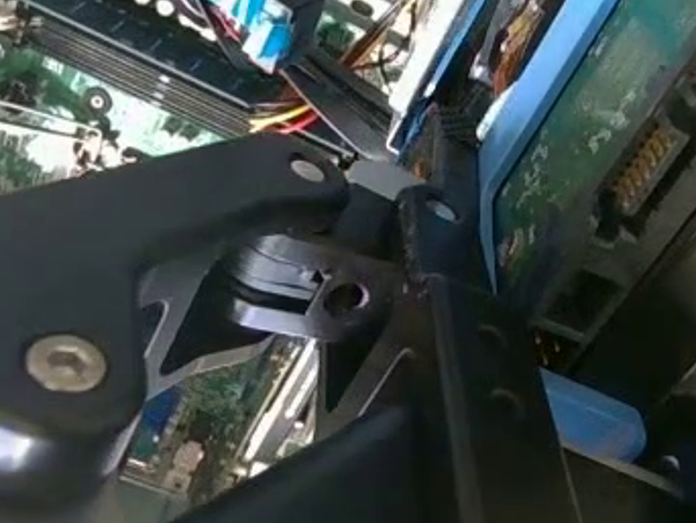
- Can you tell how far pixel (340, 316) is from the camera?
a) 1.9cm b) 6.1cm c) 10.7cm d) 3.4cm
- c
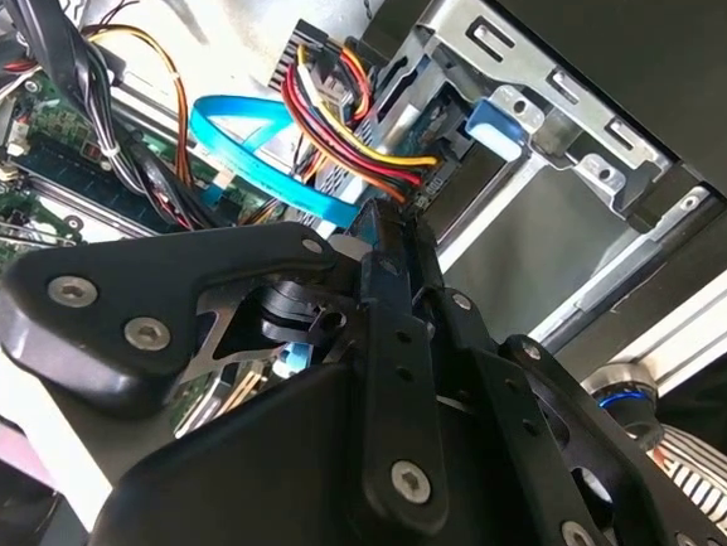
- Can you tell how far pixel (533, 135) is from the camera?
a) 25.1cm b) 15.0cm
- b
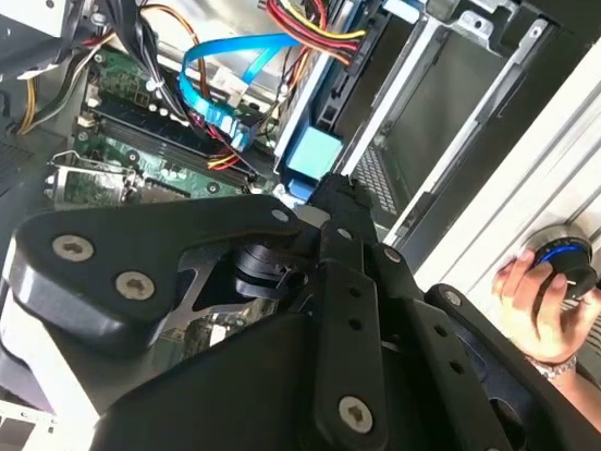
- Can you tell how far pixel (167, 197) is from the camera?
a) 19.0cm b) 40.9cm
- b
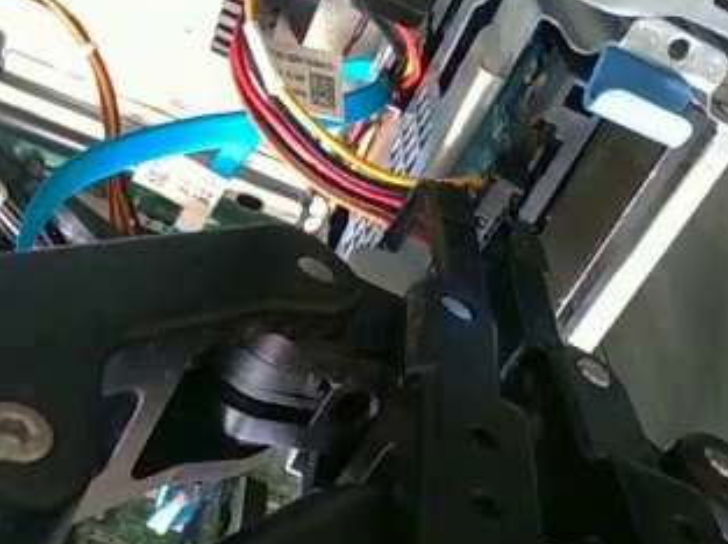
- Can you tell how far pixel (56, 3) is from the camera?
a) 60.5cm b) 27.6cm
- b
